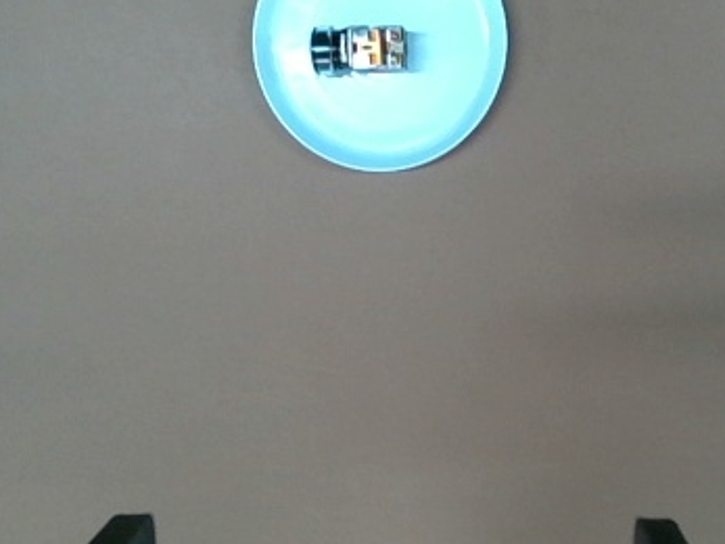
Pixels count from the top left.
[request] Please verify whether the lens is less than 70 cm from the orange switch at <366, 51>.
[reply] yes
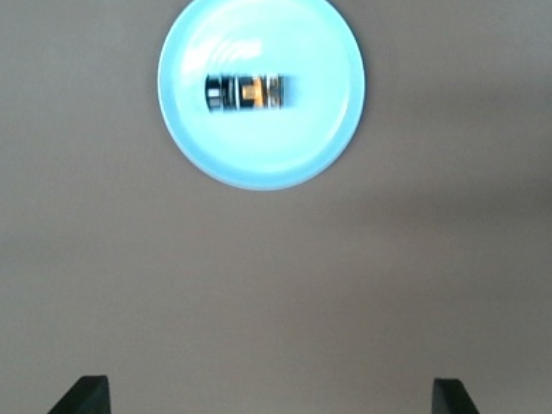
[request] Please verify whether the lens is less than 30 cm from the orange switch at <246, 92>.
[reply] no
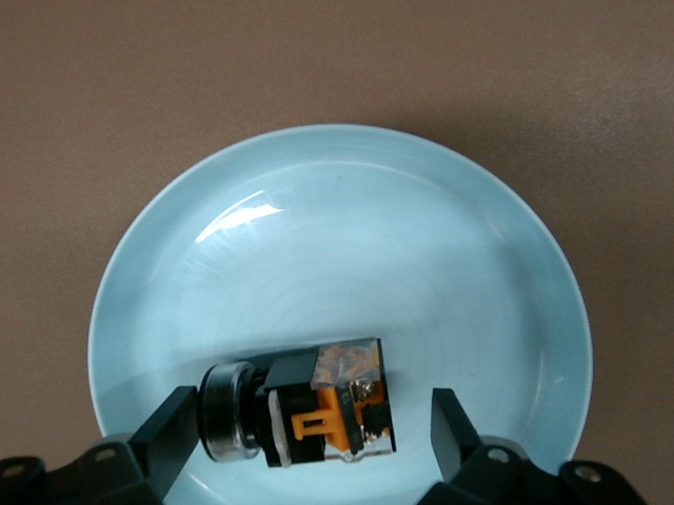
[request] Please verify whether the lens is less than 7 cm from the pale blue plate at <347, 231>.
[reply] no
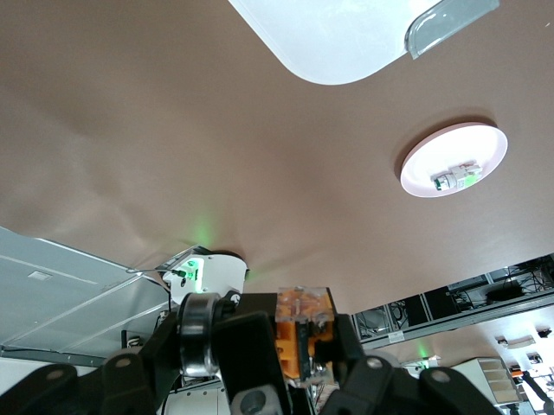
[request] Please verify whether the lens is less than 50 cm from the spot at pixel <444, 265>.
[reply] no
